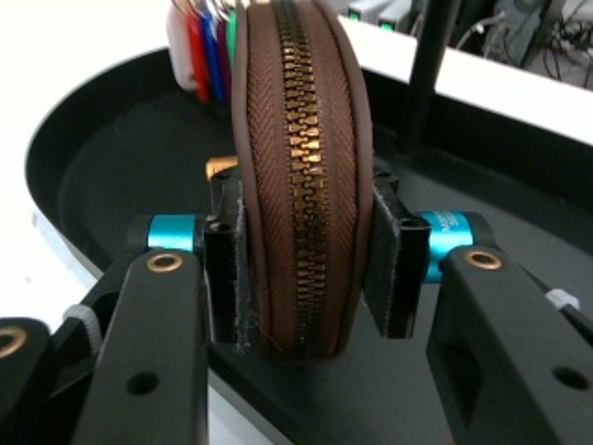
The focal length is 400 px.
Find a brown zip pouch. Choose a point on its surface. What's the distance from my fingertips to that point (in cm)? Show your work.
Where the fingertips would meet: pixel (300, 245), depth ≈ 11.2 cm
Brown zip pouch: pixel (302, 125), depth ≈ 8.7 cm
Forward = object depth - fingertip depth = 8.7 - 11.2 = -2.5 cm
Right of the fingertips ≈ -0.1 cm
Down from the fingertips ≈ -2.8 cm
Straight-line distance = √(forward² + right² + down²) = √((-2.5)² + (-0.1)² + (-2.8)²) = 3.8 cm
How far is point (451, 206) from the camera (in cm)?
17.7
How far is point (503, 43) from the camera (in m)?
1.307
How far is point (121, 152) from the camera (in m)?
0.214
